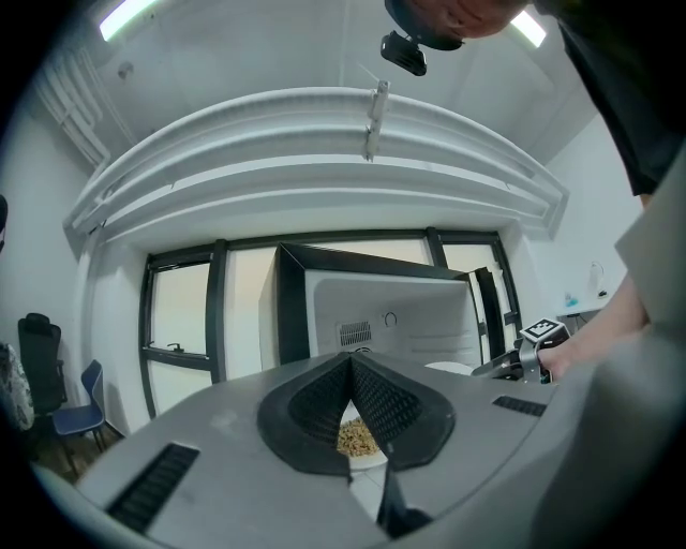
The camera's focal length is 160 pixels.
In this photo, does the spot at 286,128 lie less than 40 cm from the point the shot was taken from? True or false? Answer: False
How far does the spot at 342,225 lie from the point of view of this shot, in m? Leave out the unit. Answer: 1.09
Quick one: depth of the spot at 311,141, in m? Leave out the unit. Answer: 0.65
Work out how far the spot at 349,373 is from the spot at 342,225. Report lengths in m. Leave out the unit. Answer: 1.07
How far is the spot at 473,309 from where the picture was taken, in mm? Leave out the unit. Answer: 309
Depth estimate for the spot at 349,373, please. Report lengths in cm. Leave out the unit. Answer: 10
